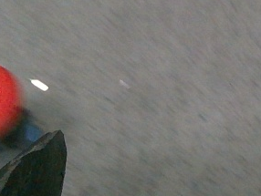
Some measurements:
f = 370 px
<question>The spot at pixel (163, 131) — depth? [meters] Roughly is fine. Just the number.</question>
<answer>0.24</answer>
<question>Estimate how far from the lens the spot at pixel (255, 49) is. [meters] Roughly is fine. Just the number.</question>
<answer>0.28</answer>
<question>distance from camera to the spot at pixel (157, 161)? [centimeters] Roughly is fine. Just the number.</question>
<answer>23</answer>
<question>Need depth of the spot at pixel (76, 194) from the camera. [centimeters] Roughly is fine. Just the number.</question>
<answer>21</answer>
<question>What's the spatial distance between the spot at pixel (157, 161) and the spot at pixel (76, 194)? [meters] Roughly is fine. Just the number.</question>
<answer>0.05</answer>
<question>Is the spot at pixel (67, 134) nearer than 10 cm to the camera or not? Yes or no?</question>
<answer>no</answer>
